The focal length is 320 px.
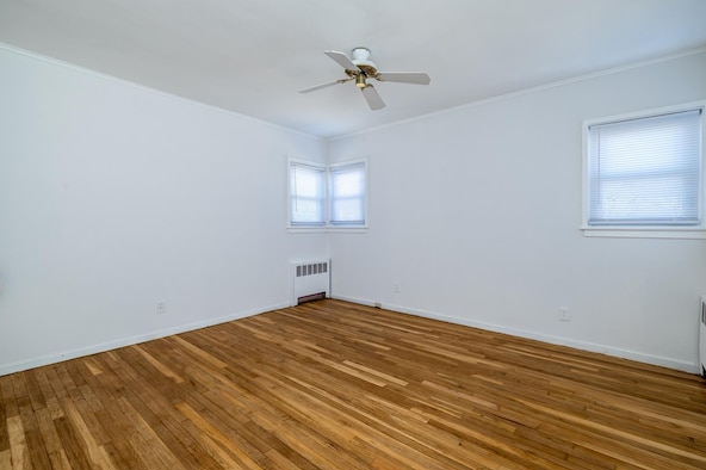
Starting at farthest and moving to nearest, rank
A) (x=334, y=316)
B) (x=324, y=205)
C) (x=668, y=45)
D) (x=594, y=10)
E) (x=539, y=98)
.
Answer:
(x=324, y=205)
(x=334, y=316)
(x=539, y=98)
(x=668, y=45)
(x=594, y=10)

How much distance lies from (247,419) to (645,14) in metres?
3.92

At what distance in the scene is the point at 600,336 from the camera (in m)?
3.18

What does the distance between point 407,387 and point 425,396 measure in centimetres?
18

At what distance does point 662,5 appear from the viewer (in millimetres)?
2202

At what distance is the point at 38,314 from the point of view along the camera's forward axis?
2.90 meters

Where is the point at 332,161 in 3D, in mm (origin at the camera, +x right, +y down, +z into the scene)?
(-363, -1272, 5622)

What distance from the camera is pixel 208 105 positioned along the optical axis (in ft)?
13.3

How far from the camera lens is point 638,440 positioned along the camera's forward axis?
6.19 ft

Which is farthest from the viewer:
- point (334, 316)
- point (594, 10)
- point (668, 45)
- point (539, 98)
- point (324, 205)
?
point (324, 205)

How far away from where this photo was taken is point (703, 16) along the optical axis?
2.31 metres

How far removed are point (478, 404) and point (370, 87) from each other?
273cm

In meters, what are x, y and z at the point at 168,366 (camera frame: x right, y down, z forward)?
(-1.65, 1.18, 2.89)

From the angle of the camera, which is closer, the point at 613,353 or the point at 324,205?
the point at 613,353

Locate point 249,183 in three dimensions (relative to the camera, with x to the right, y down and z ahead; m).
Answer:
(-1.45, -0.73, 4.55)

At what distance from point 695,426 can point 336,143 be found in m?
5.10

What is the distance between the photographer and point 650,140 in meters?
2.95

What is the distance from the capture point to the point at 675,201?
2.85m

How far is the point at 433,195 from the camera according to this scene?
172 inches

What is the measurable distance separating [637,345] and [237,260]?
4485 millimetres

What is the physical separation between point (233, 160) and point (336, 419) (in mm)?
3487

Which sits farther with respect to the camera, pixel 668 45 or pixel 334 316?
pixel 334 316
